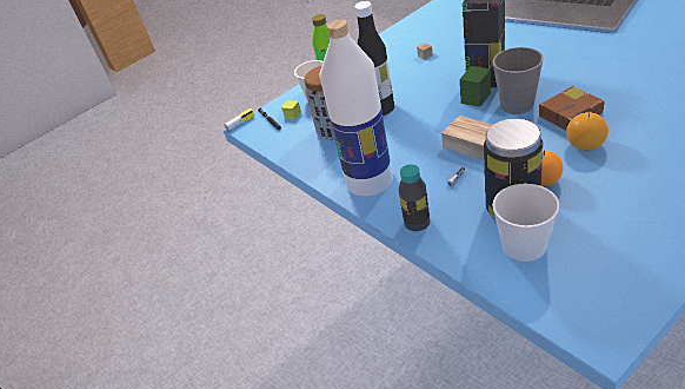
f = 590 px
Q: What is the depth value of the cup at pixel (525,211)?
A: about 35.9 inches
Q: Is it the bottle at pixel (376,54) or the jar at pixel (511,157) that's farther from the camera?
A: the bottle
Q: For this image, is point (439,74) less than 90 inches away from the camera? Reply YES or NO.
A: YES
